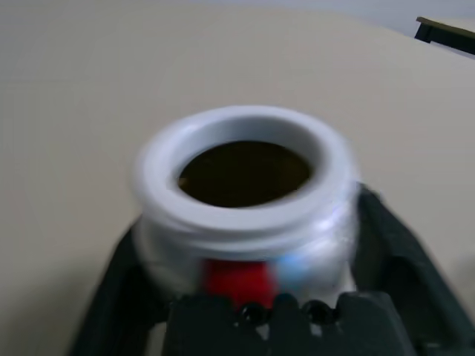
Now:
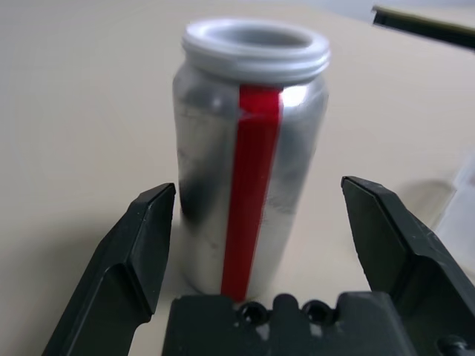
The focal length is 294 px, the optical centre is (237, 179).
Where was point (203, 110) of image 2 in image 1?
moved
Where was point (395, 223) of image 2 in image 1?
on the gripper
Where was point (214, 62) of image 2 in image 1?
moved
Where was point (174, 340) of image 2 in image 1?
on the gripper
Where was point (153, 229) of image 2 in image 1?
on the gripper
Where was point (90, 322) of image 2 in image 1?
on the gripper
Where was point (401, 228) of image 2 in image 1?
on the gripper
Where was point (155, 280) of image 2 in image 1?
on the gripper
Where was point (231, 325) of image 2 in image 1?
on the gripper
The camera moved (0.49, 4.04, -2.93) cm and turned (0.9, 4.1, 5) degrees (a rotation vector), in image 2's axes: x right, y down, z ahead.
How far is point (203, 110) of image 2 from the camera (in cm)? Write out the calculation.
Match in image 1: it moved, so can't triangulate
Depth: about 8.7 cm
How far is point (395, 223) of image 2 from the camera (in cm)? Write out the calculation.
Match in image 1: it moves with the camera, so can't triangulate
Depth: about 8.4 cm
